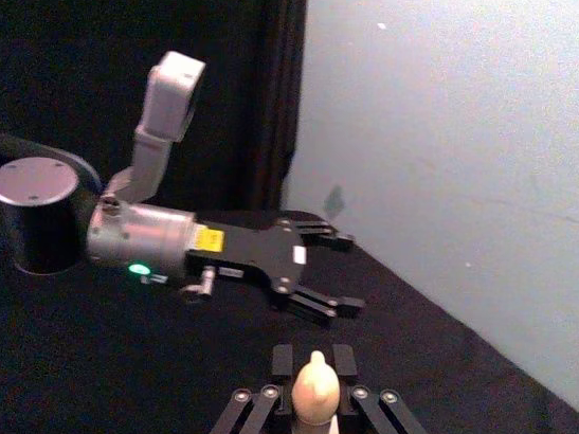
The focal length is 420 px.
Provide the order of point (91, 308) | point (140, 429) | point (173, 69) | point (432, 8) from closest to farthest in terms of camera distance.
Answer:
point (173, 69)
point (140, 429)
point (91, 308)
point (432, 8)

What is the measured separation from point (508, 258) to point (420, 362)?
16.5cm

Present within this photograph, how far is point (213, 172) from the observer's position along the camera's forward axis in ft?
3.208

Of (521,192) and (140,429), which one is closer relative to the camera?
(140,429)

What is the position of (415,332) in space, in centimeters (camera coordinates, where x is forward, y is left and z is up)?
(50.8, -15.5, -14.3)

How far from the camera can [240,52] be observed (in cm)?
91.3

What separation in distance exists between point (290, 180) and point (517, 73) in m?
0.603

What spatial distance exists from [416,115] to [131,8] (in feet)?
1.922

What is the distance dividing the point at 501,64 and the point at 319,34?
1.514 feet

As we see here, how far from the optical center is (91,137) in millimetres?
861

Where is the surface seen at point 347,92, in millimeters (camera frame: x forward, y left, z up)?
(781, -109, 232)

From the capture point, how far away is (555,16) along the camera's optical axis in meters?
0.433

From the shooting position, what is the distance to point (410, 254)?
2.110 ft

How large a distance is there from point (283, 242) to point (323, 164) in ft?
1.731

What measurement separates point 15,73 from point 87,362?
0.647 metres

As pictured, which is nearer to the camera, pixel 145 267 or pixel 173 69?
pixel 173 69

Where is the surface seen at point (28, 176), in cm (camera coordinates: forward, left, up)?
(30.9, 19.4, 3.0)

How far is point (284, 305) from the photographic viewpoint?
1.086 ft

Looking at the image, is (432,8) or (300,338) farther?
(432,8)

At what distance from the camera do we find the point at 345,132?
79.3 centimetres

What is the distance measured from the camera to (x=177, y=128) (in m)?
0.258

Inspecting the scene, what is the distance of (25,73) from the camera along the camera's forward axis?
78.5 centimetres

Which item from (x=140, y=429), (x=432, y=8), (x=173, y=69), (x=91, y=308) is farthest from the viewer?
(x=432, y=8)
